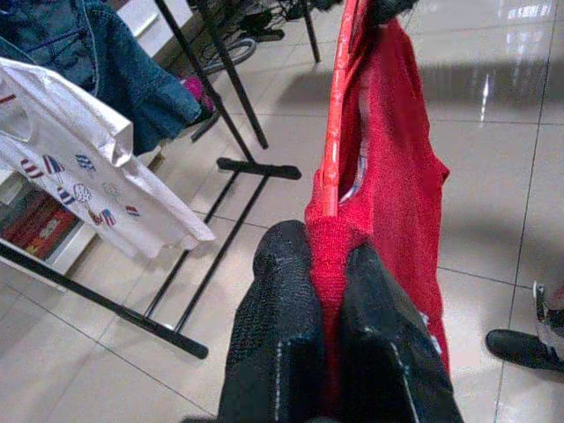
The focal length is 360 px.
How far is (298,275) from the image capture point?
65 millimetres

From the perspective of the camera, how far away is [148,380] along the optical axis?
0.989 m

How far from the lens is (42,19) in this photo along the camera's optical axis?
71.6 centimetres

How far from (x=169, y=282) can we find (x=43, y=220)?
1.853ft

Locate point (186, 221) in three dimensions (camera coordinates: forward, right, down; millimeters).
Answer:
(910, -252, 25)

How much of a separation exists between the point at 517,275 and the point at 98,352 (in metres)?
1.200

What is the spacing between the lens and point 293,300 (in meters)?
0.061

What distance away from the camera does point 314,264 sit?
0.068 m

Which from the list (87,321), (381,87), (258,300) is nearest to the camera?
(258,300)

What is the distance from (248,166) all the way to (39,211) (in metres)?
0.781

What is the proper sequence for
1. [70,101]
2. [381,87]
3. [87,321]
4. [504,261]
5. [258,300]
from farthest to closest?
[87,321], [504,261], [70,101], [381,87], [258,300]

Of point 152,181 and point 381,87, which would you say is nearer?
point 381,87

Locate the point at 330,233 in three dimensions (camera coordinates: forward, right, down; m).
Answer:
(0.069, 0.009, 0.004)

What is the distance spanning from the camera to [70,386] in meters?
1.059

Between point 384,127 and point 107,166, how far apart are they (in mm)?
754

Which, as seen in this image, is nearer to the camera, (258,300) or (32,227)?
(258,300)

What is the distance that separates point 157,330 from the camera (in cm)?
102.4

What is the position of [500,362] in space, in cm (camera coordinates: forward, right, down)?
(77.7, 46.9, 33.0)

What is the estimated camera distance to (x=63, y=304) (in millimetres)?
1261

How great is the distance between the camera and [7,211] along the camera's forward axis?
1169mm

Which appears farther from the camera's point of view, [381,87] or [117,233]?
[117,233]

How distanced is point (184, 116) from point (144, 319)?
22.73 inches

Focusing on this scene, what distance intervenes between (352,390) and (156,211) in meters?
0.883
